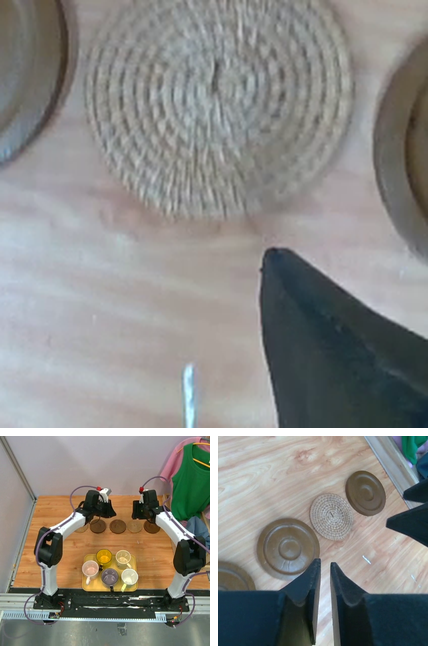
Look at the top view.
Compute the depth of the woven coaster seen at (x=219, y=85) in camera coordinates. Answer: The depth is 29.0 centimeters.
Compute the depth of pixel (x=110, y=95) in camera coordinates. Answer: The depth is 29.3 centimeters.
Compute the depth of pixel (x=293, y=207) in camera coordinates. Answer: The depth is 29.9 centimeters.
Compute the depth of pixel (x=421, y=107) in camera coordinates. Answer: The depth is 28.4 centimeters.
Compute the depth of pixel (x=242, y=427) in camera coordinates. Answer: The depth is 31.0 centimeters.
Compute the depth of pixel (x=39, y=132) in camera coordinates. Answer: The depth is 29.7 centimeters.
